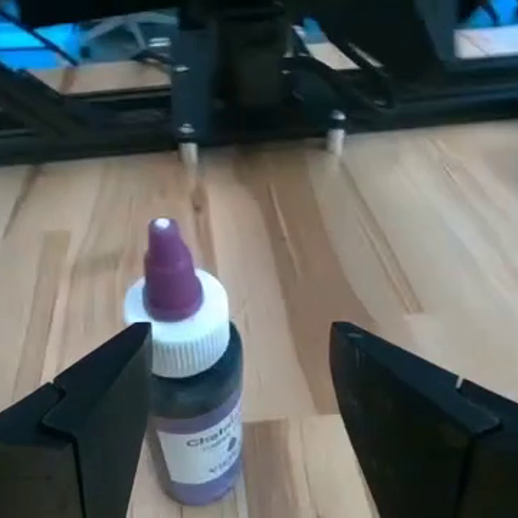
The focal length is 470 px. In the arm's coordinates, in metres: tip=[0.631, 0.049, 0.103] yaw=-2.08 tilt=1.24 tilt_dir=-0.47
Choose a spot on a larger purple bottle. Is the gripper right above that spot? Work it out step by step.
Larger purple bottle: pixel (176, 300)
Going straight down, the gripper lands at: (250, 508)
Error right in the picture: about -0.016 m
Error up in the picture: about 0.007 m
Picture right, in the arm's axes = (cos(yaw), sin(yaw)) = (cos(-2.08), sin(-2.08)) = (-0.487, -0.873)
Picture up, in the arm's axes = (-sin(yaw), cos(yaw)) = (0.873, -0.487)
Move = error right * picture right + error up * picture up = -0.016 * (-0.487, -0.873) + 0.007 * (0.873, -0.487) = (0.014, 0.011) m
Target = tip + move = (0.631, 0.049) + (0.014, 0.011) = (0.645, 0.060) m
Distance to move = sqrt(0.014^2 + 0.011^2) = 0.018 m
Lined up (within 0.02 m)? 0.018 < 0.02, so yes
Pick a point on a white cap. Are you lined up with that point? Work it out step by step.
White cap: pixel (192, 338)
Going straight down, the gripper lands at: (250, 508)
Error right in the picture: about -0.012 m
Error up in the picture: about 0.003 m
Picture right, in the arm's axes = (cos(yaw), sin(yaw)) = (cos(-2.08), sin(-2.08)) = (-0.487, -0.873)
Picture up, in the arm's axes = (-sin(yaw), cos(yaw)) = (0.873, -0.487)
Move = error right * picture right + error up * picture up = -0.012 * (-0.487, -0.873) + 0.003 * (0.873, -0.487) = (0.008, 0.009) m
Target = tip + move = (0.631, 0.049) + (0.008, 0.009) = (0.639, 0.058) m
Distance to move = sqrt(0.008^2 + 0.009^2) = 0.012 m
Lined up (within 0.02 m)? 0.012 < 0.02, so yes
